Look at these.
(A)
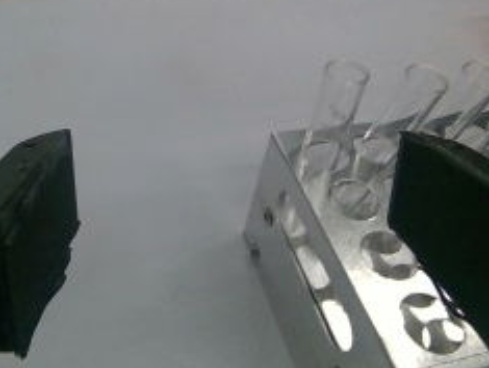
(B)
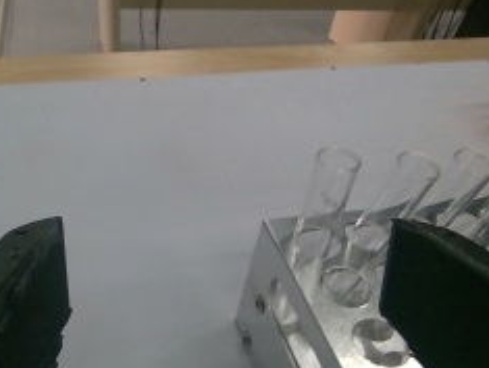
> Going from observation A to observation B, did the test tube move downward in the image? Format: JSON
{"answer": "yes"}
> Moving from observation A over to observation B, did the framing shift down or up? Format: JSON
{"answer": "up"}
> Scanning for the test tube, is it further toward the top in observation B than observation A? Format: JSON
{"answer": "no"}
